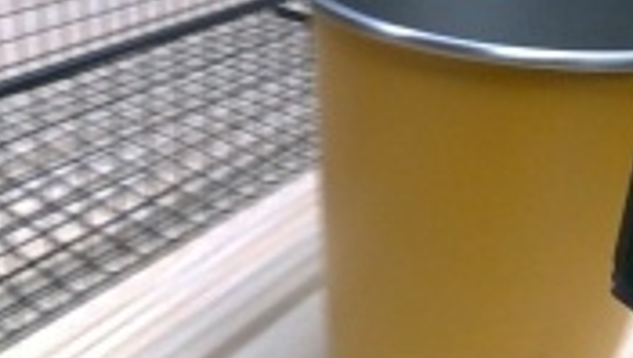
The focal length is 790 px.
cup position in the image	(504, 207)
